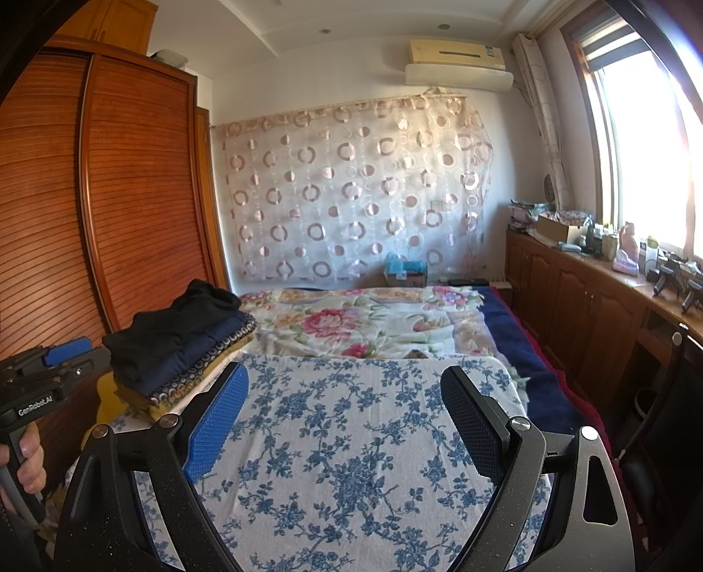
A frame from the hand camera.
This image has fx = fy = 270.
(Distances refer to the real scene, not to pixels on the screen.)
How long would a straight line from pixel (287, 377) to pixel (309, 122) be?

2023 mm.

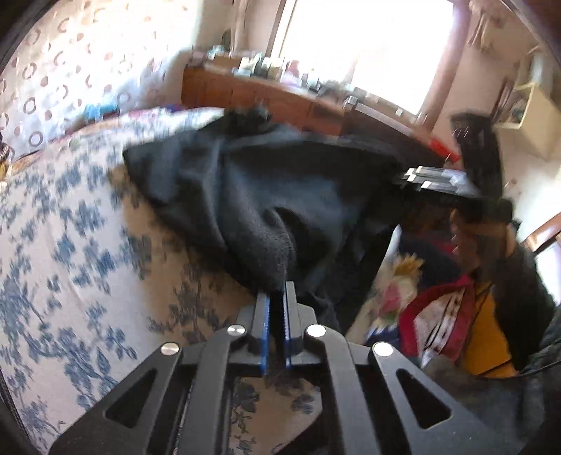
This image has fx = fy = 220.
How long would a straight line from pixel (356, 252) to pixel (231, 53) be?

2134 mm.

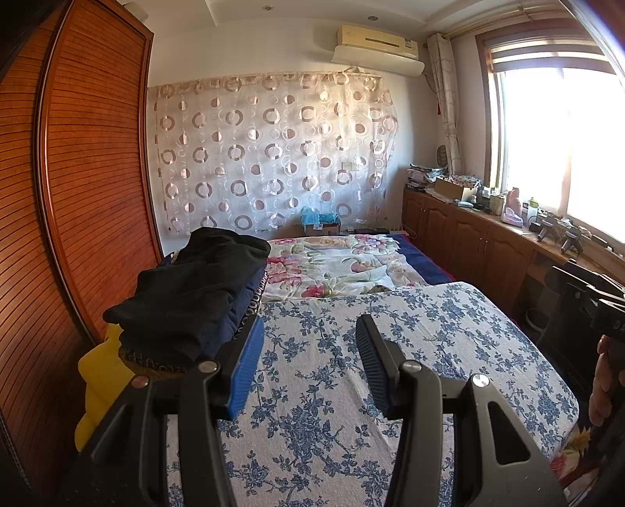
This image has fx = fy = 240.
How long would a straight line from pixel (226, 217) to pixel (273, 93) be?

1177 mm.

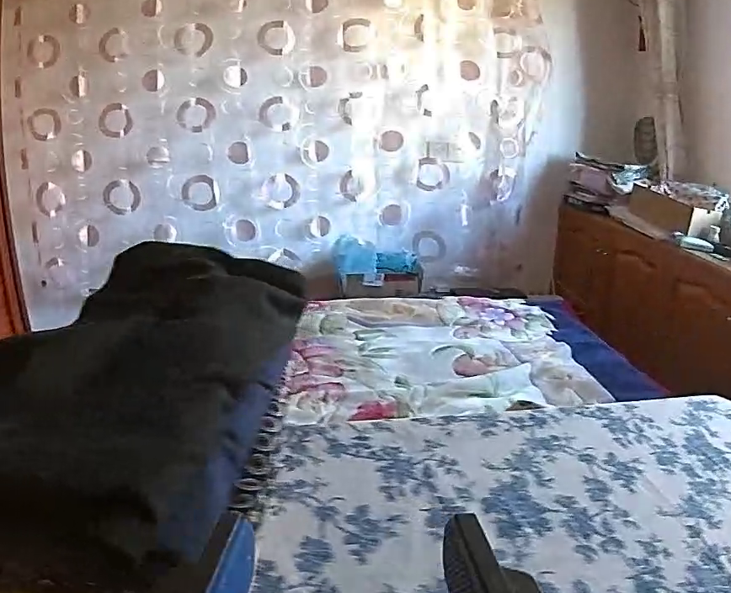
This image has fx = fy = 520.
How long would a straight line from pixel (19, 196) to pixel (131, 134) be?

541 mm.

